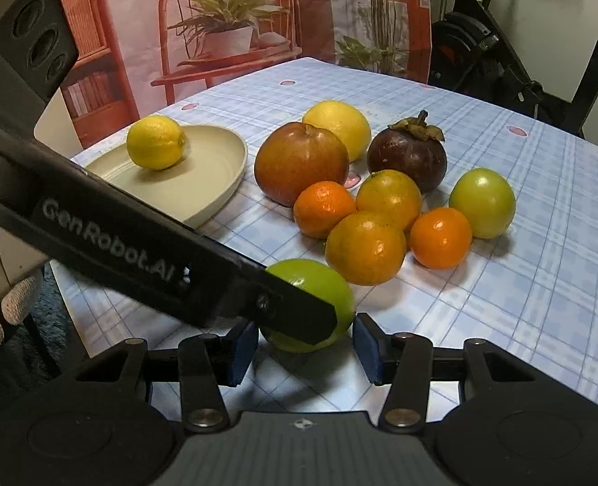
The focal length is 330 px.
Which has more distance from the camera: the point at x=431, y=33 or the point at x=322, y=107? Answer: The point at x=431, y=33
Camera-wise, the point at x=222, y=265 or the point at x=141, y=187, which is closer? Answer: The point at x=222, y=265
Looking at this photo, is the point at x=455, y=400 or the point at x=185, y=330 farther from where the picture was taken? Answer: The point at x=185, y=330
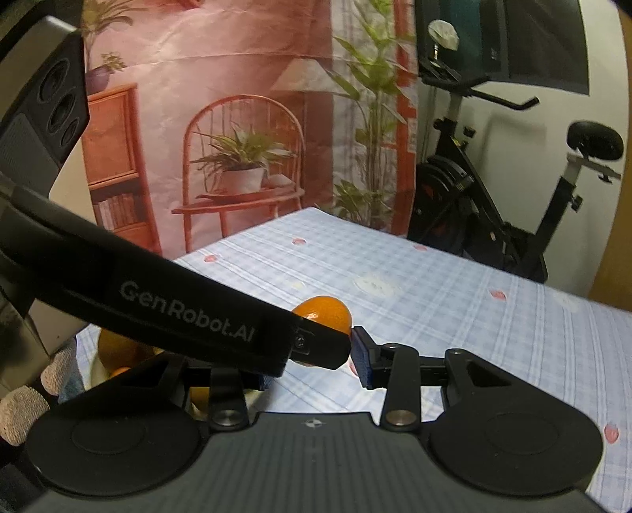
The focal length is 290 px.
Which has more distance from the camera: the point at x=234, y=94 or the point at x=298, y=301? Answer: The point at x=234, y=94
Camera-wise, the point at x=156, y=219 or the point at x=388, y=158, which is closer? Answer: The point at x=156, y=219
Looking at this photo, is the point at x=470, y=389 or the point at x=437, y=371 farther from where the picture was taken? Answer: The point at x=437, y=371
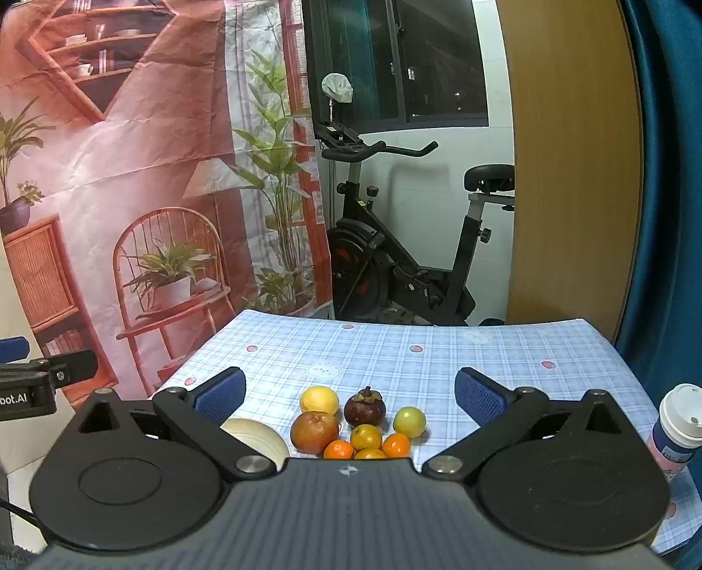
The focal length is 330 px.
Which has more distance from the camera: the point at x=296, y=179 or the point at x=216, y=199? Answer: The point at x=296, y=179
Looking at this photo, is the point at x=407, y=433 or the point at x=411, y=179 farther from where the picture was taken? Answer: The point at x=411, y=179
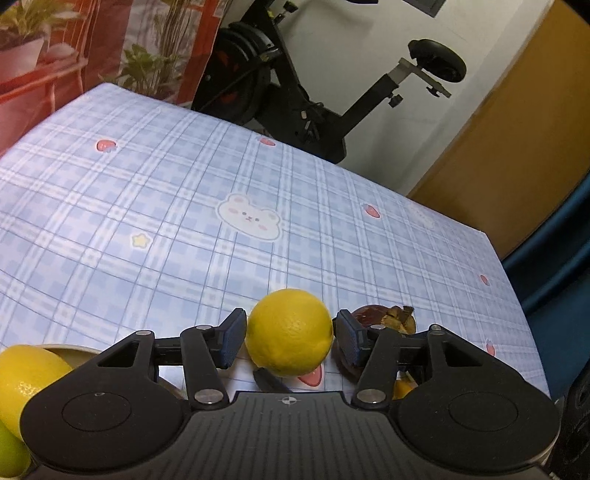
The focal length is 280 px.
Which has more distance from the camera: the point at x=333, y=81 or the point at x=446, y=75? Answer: The point at x=333, y=81
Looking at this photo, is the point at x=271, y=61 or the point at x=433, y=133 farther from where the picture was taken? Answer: The point at x=433, y=133
